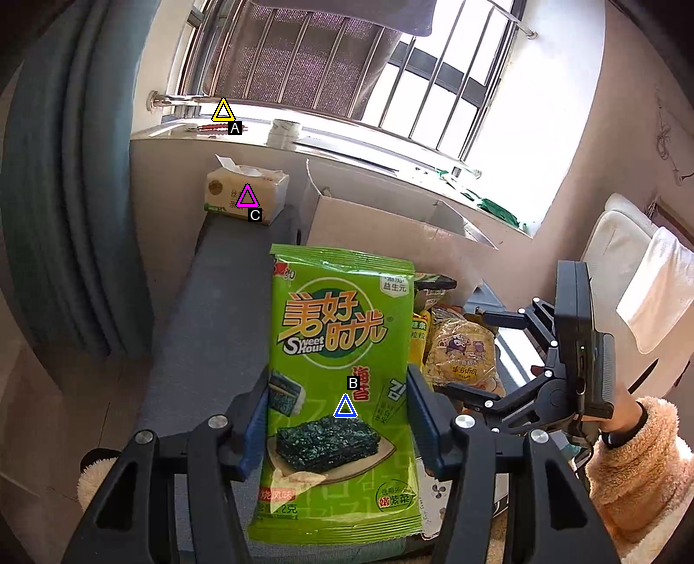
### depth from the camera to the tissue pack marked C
40.2cm.

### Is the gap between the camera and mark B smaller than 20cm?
Yes.

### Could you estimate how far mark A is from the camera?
77.7cm.

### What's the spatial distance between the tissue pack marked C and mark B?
40.6cm.

